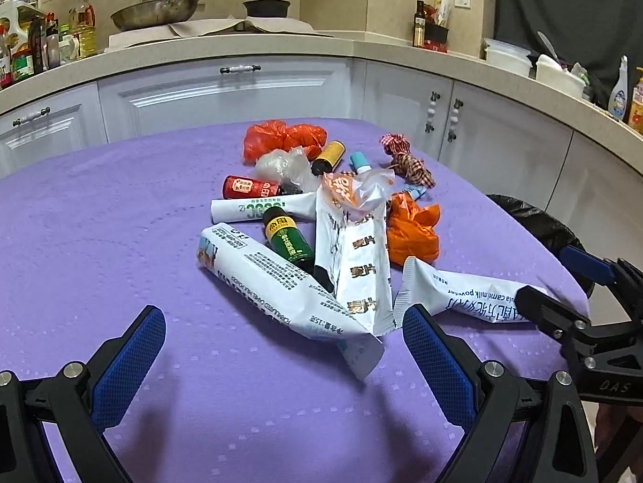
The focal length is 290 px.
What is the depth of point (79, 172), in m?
0.339
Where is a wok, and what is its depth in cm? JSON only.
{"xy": [155, 16], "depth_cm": 66.2}
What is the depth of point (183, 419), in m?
0.111
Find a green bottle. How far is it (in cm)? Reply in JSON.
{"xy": [286, 238], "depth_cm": 19.5}
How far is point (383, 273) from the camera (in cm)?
17.4
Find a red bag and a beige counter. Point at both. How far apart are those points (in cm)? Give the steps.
Red bag: at (284, 138), depth ≈ 32.3 cm
Beige counter: at (214, 50), depth ≈ 65.4 cm
Gap across the image ≈ 41.7 cm
Depth gap = 65.4 − 32.3 = 33.1 cm
Distance = √(gap across the image² + depth gap²) = √(41.7² + 33.1²) = 53.2 cm
